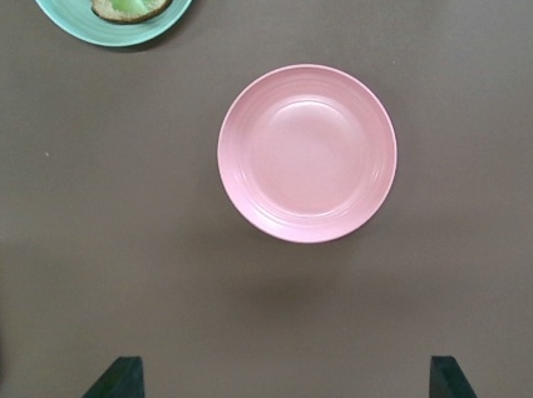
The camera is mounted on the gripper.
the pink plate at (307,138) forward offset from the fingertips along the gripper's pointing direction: 40.2 cm.
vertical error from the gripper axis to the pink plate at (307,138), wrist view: Up: 8.0 cm.
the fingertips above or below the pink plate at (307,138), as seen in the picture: Below.
